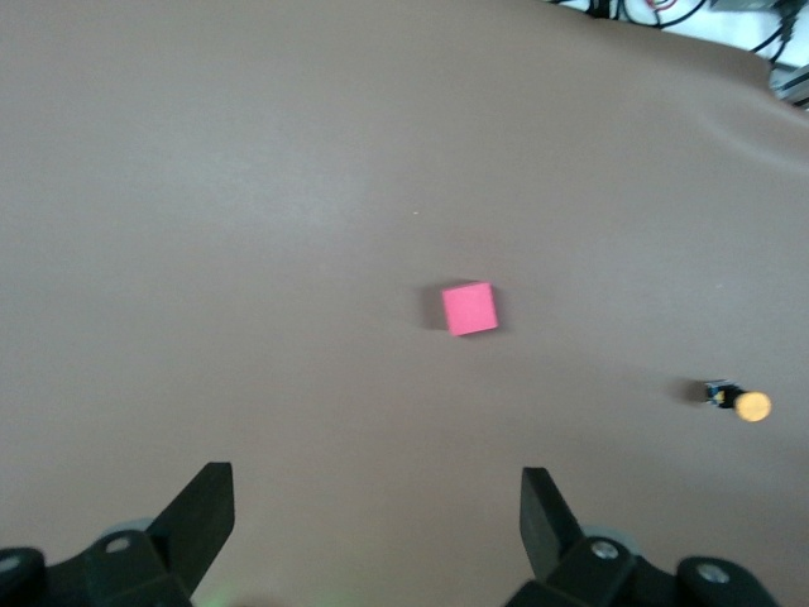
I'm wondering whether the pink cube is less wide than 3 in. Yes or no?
Yes.
